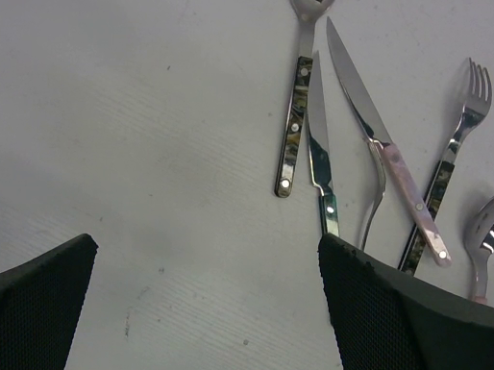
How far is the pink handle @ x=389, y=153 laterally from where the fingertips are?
Looks like 15.1 centimetres to the right.
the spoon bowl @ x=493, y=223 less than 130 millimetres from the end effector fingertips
no
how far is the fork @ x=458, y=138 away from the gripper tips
roughly 29.2 centimetres
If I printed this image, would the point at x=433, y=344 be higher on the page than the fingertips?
No.
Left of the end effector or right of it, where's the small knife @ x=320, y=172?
Hmm, right.
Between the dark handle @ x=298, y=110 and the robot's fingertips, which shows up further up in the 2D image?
In the 2D image, the dark handle @ x=298, y=110 appears further up.
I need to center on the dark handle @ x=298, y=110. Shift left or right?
Hmm, right.
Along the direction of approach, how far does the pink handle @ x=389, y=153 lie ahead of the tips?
Around 15.8 centimetres forward.
